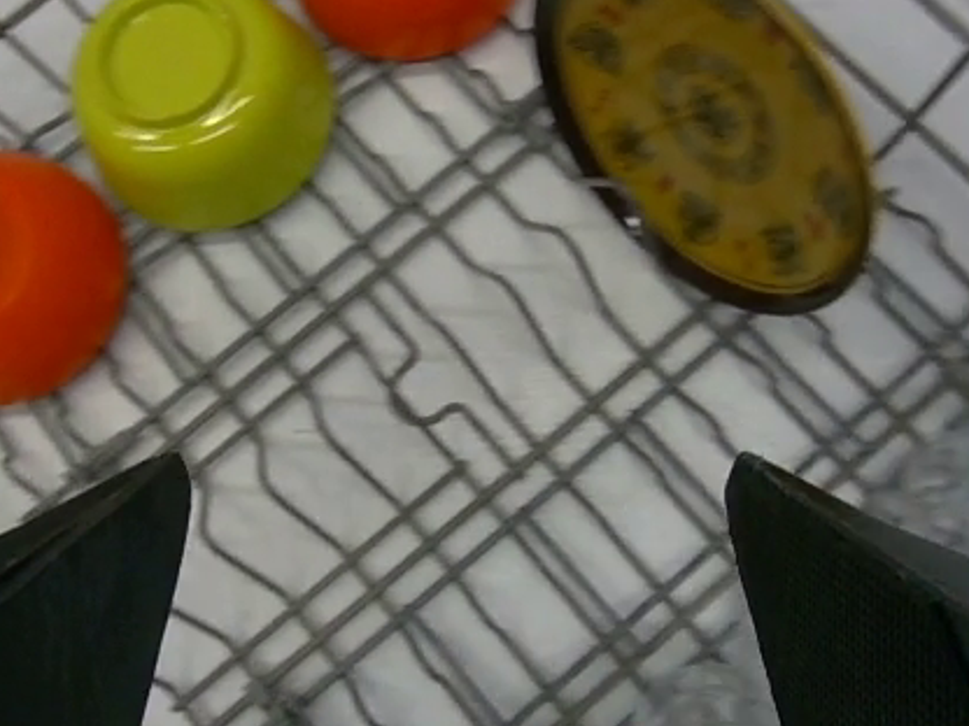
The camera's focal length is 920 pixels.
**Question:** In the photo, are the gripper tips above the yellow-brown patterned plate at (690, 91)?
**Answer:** No.

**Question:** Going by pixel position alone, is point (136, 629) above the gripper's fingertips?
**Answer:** No.

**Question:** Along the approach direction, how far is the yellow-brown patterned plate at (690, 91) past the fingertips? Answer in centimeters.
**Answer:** 18.7 cm.

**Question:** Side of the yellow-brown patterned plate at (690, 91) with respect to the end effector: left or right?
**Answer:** Right.

